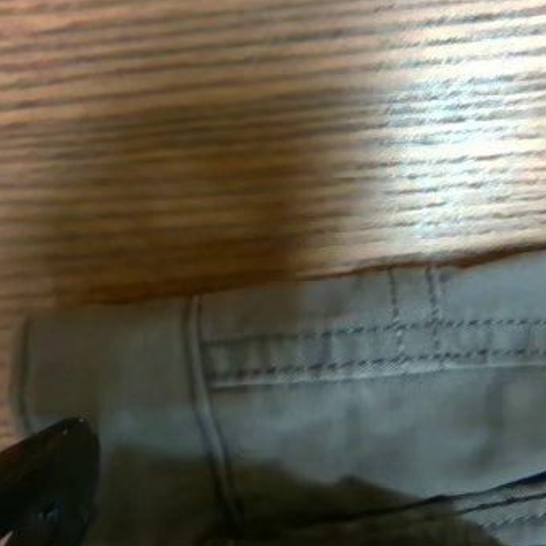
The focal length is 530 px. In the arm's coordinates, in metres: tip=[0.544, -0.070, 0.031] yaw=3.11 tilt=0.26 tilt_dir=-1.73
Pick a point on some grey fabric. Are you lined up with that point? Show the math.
Grey fabric: pixel (373, 409)
Where the gripper would land: (341, 383)
Error right in the picture ≈ 0.008 m
Error up in the picture ≈ -0.008 m
Picture right, in the arm's axes = (cos(yaw), sin(yaw)) = (cos(3.11), sin(3.11)) = (-1.000, 0.032)
Picture up, in the arm's axes = (-sin(yaw), cos(yaw)) = (-0.032, -1.000)
Move = error right * picture right + error up * picture up = 0.008 * (-1.000, 0.032) + (-0.008) * (-0.032, -1.000) = (-0.008, 0.008) m
New position = tip + move = (0.544, -0.070) + (-0.008, 0.008) = (0.536, -0.062) m
Length of the move = sqrt((-0.008)^2 + 0.008^2) = 0.011 m
Lined up (within 0.02 m)? 0.011 < 0.02, so yes
